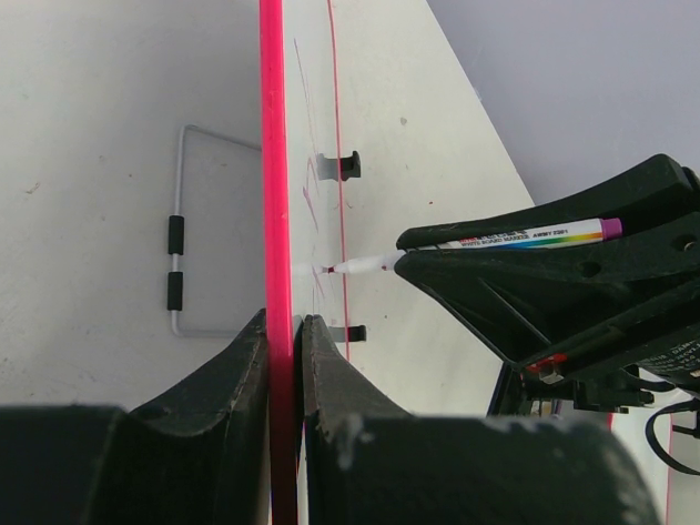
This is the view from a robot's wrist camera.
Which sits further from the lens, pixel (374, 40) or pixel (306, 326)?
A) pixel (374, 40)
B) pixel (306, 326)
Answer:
A) pixel (374, 40)
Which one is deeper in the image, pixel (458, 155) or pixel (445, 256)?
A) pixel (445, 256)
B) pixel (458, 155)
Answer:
B) pixel (458, 155)
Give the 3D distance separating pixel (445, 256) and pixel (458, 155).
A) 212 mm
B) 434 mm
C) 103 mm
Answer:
B) 434 mm
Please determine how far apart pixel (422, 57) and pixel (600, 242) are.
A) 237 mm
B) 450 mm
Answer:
B) 450 mm
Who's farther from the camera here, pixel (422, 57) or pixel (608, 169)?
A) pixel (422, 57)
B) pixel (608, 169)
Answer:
B) pixel (608, 169)
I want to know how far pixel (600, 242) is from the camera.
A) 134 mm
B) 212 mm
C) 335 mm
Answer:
B) 212 mm
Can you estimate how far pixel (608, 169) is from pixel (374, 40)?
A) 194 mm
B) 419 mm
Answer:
B) 419 mm
